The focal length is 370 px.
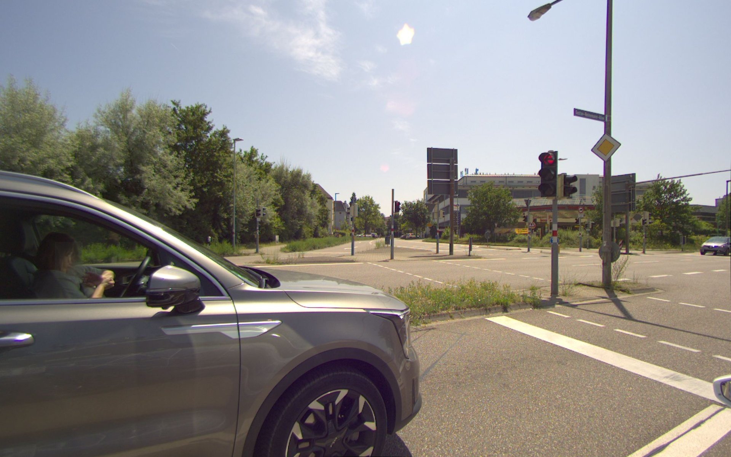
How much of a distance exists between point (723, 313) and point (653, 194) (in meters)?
53.7

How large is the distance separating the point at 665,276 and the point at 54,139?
26.3m

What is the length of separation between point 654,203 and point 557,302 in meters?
61.5

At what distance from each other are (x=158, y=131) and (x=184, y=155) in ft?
10.4

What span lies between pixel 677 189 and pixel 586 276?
174ft

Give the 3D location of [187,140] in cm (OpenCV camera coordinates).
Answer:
(-1277, -615, 2645)

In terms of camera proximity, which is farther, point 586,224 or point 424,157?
point 586,224

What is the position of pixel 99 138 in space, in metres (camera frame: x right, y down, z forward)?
(-16.08, -5.35, 22.38)

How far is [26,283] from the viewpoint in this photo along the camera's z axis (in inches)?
85.9

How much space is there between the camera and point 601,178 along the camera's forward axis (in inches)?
1344

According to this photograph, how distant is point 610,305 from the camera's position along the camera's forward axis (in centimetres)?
787

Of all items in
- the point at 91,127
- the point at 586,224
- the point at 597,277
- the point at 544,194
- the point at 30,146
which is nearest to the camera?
the point at 544,194

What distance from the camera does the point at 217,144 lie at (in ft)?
89.3

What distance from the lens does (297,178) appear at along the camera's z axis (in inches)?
1708

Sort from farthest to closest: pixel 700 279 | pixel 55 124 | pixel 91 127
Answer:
pixel 91 127, pixel 55 124, pixel 700 279

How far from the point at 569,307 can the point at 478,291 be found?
1890 millimetres

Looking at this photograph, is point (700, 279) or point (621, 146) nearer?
point (621, 146)

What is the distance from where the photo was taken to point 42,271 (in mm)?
2264

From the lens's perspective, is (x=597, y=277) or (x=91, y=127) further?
(x=91, y=127)

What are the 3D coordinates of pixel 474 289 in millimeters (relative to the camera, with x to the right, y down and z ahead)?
(2124, 1117, 7524)

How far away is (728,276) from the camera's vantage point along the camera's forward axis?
13407mm

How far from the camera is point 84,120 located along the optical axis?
2081cm

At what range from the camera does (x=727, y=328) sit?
6.02 meters
